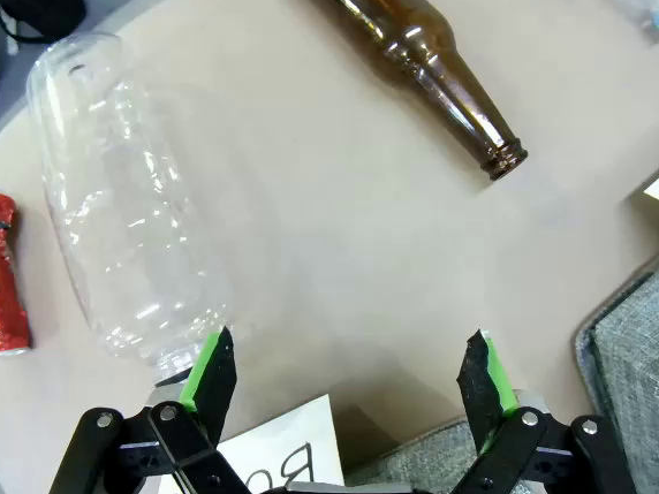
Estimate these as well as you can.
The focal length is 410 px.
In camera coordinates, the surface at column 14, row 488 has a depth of 255 mm.
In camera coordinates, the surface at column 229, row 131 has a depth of 249 mm.
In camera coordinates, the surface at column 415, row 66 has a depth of 210 mm.
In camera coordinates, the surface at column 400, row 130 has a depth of 234 mm.
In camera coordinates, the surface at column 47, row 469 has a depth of 250 mm.
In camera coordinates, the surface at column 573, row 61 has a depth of 223 mm.
